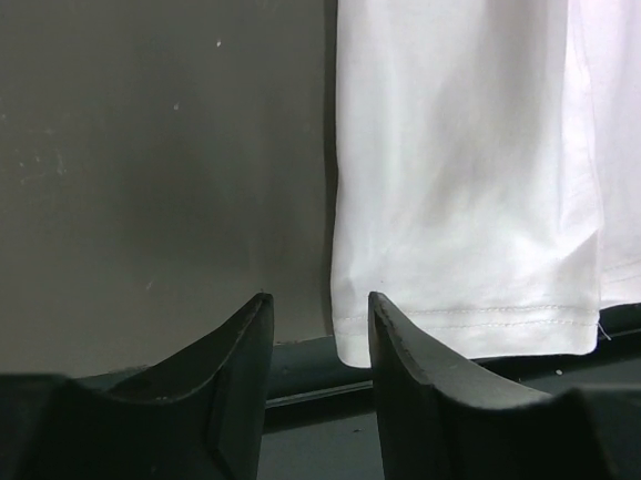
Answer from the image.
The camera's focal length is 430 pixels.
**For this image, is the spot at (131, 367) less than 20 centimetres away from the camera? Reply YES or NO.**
YES

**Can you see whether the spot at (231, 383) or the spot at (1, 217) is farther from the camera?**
The spot at (1, 217)

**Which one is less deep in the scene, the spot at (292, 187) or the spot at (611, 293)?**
The spot at (292, 187)

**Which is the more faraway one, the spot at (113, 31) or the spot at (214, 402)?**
The spot at (113, 31)

